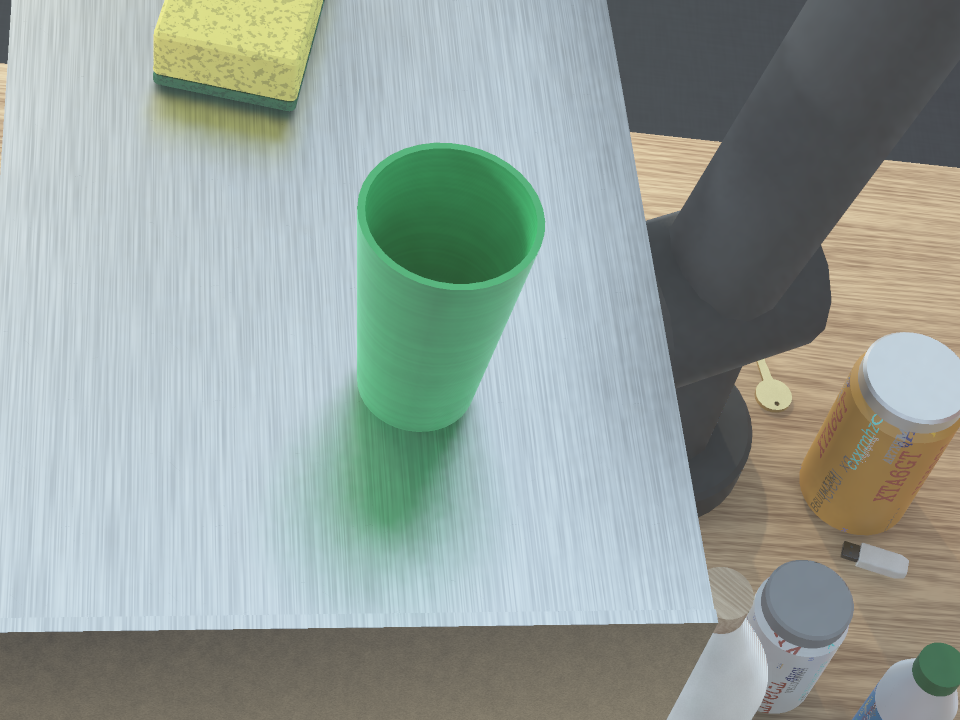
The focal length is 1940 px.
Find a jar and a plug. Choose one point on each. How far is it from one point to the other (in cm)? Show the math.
Jar: at (883, 434), depth ≈ 128.1 cm
Plug: at (876, 559), depth ≈ 136.2 cm
Offset across the image ≈ 9.2 cm
Depth offset = 136.2 - 128.1 = 8.1 cm
Total distance = √(offset across the image² + depth offset²) = √(9.2² + 8.1²) = 12.3 cm
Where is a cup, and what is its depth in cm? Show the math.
Pixel: (446, 240)
Opposite edges: (357, 287), (522, 287)
Size in pixels = 522 - 357 = 165 px
True size ≈ 6.6 cm
Depth = focal length × true size / size in pixels = 1940 × 6.6 / 165 = 77.6 cm
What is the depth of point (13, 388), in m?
0.804
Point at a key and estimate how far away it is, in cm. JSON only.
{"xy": [771, 391], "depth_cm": 144.2}
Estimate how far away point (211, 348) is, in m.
0.831
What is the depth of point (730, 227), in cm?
112.7
